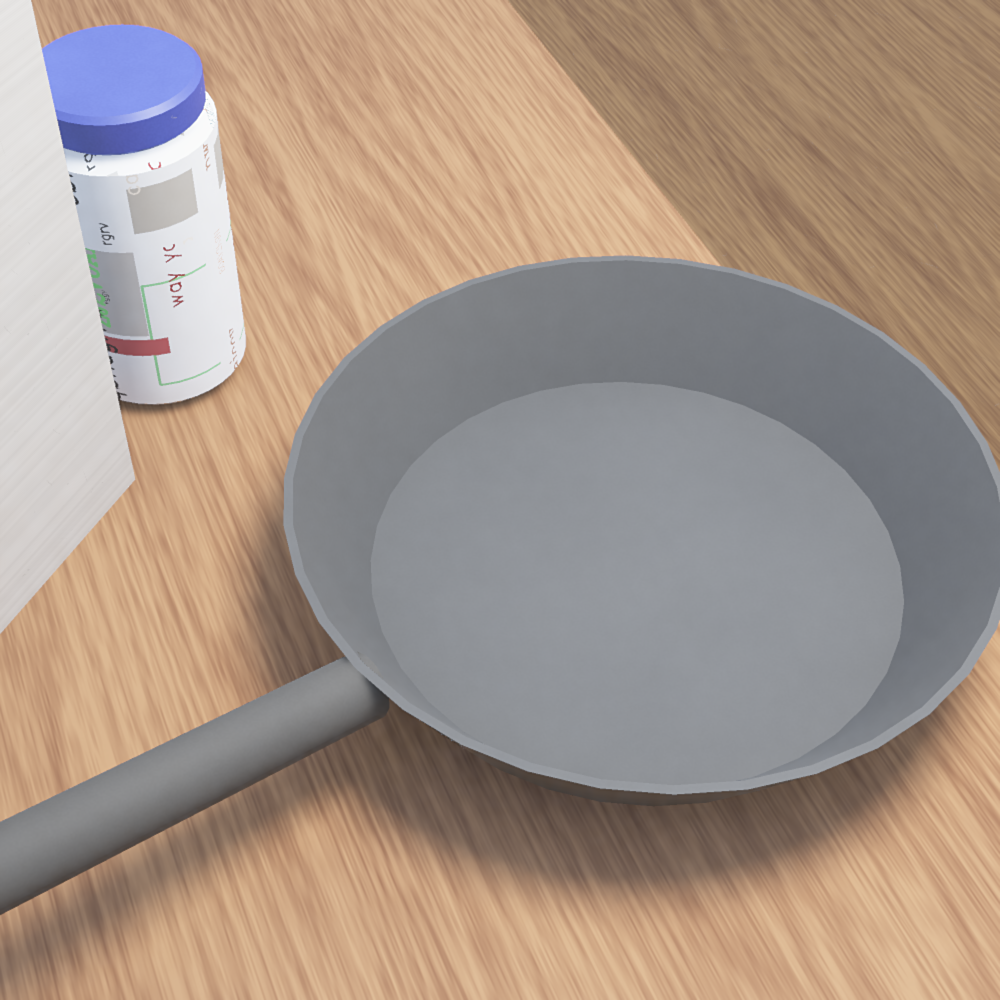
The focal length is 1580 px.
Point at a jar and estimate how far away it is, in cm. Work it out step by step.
Position in the image: (150, 207)
Edges: (116, 25), (197, 394)
Apparent size = √((197 − 116)² + (394 − 25)²) = 378 px
Real size ≈ 13.7 cm
Distance = focal length × real size / apparent size = 1580 × 13.7 / 378 = 57.3 cm
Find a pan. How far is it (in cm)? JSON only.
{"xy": [602, 551], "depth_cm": 55.8}
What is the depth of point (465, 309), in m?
0.59
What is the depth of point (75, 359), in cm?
52.1
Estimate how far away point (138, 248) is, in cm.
54.8
